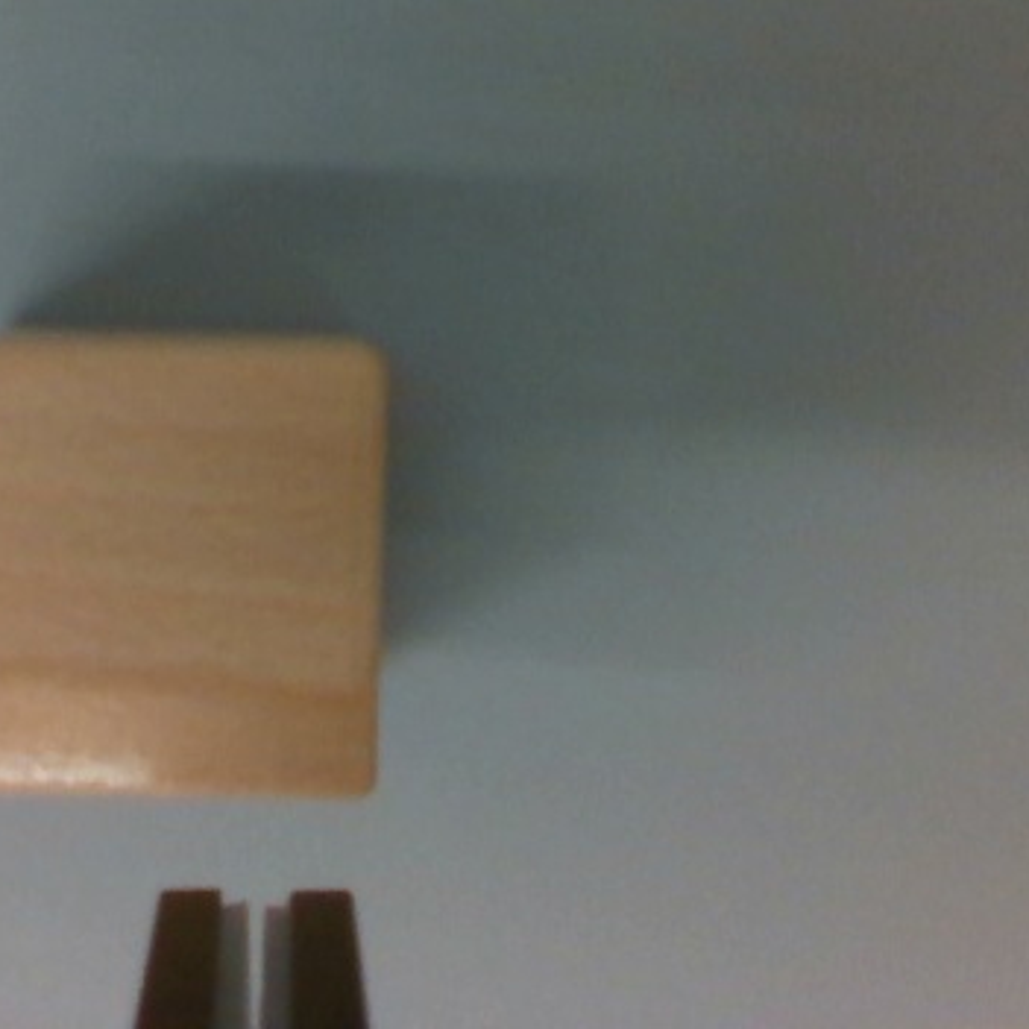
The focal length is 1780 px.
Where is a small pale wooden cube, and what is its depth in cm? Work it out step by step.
Location: (153, 508)
Edge pixels: (146, 793), (156, 339)
Size in the image = √((156 - 146)² + (793 - 339)²) = 454 px
Real size ≈ 4.4 cm
Depth = focal length · real size / size in the image = 1780 · 4.4 / 454 = 17.3 cm
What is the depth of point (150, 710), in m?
0.172
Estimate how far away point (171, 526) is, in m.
0.171
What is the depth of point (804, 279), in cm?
21.1
